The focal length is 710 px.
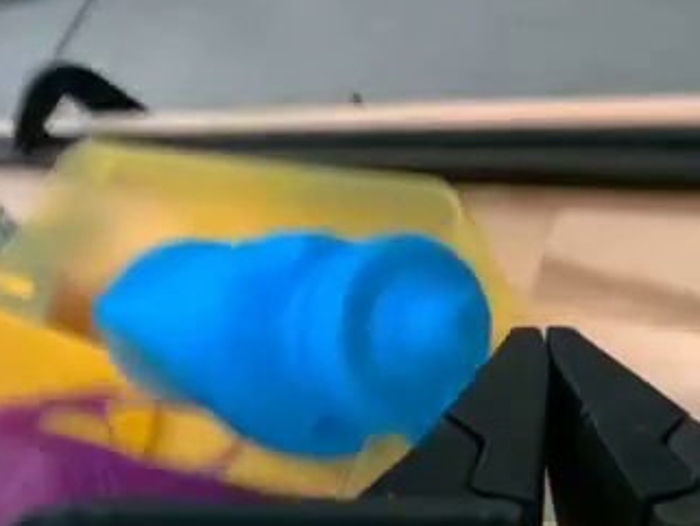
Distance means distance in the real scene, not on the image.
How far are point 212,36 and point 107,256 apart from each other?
2137mm

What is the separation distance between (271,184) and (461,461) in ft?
0.804

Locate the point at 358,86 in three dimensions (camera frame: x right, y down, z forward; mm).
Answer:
(28, -448, 1816)

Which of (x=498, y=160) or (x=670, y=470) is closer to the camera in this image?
(x=670, y=470)

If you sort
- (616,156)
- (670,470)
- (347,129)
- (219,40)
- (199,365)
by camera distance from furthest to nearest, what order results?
(219,40)
(347,129)
(616,156)
(199,365)
(670,470)

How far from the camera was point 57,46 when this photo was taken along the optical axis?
9.777ft

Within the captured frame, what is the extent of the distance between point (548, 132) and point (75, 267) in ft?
0.810

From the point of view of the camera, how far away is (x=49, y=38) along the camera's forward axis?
307.3 centimetres

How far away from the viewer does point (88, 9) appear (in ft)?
10.169

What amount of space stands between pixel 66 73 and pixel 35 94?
26 mm

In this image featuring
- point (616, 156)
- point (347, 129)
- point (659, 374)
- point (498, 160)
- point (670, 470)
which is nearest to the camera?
point (670, 470)

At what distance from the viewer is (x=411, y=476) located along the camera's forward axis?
6.4 cm

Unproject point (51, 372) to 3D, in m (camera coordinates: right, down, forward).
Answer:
(-0.121, 0.045, 0.321)

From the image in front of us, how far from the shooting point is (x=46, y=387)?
32.0 cm

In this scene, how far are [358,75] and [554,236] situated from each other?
163.6 centimetres

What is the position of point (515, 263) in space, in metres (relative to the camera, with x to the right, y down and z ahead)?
(0.066, 0.000, 0.275)

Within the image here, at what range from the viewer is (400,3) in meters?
1.880

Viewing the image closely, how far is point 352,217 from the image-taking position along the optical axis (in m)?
0.284

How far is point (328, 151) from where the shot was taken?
0.346 metres

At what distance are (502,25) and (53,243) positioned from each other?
1435mm

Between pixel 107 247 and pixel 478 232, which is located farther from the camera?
pixel 107 247

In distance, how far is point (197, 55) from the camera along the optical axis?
7.782 feet

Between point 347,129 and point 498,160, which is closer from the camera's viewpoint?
point 498,160
